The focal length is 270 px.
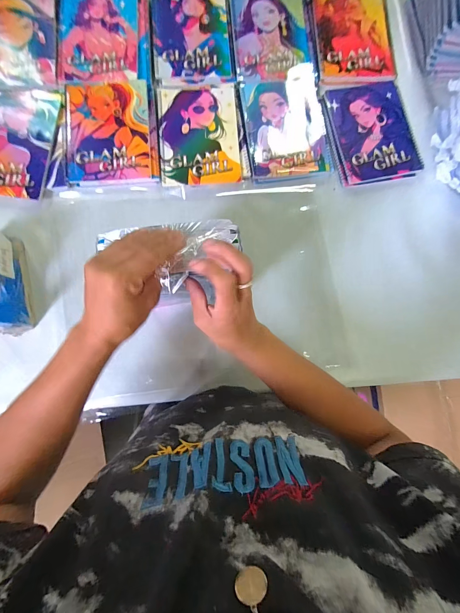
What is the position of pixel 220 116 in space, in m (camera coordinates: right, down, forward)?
(-0.017, -0.364, 0.525)

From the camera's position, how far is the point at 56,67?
0.515 meters

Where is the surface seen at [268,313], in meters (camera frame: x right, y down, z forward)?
(0.070, 0.012, 0.504)

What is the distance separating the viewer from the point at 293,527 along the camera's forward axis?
0.181 metres

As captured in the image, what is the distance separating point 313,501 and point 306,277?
1.225 feet

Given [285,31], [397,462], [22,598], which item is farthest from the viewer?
[285,31]

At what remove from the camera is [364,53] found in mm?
553

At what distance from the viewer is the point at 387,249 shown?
20.46 inches

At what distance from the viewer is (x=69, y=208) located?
0.495 m

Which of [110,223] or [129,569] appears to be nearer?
[129,569]

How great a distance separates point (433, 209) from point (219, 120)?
445mm

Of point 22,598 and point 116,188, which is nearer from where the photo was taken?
point 22,598

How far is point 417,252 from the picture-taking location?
0.516 m

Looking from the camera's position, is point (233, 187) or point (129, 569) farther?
point (233, 187)

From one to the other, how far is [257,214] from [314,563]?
486mm

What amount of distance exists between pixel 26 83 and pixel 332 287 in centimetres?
67.5

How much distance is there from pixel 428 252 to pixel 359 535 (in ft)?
1.683

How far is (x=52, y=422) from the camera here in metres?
0.261

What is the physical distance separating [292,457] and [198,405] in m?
0.129

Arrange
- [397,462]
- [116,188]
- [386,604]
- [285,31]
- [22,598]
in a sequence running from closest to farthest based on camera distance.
[386,604], [22,598], [397,462], [116,188], [285,31]

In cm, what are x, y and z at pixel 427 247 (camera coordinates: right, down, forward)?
(37.2, -11.2, 51.8)

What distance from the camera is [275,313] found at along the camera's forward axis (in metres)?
0.503

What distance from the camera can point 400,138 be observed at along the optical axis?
0.535 m
